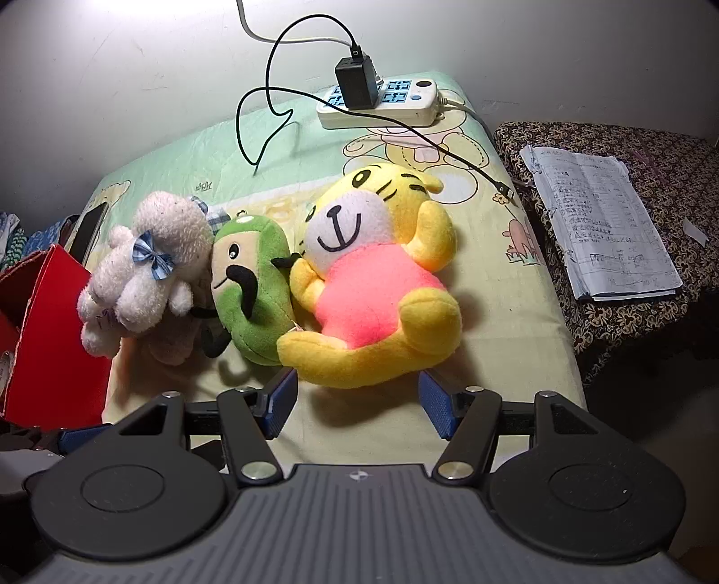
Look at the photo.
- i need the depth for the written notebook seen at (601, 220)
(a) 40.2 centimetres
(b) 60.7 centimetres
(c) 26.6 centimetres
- a
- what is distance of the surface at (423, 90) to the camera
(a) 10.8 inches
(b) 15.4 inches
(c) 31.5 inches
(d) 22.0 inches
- b
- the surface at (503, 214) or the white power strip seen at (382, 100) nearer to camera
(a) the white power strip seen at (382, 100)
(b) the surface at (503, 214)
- b
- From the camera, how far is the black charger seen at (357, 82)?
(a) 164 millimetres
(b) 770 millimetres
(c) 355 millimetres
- c
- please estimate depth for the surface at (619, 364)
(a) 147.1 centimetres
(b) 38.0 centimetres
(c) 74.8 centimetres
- b
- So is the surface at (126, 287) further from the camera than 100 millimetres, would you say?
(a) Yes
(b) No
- a
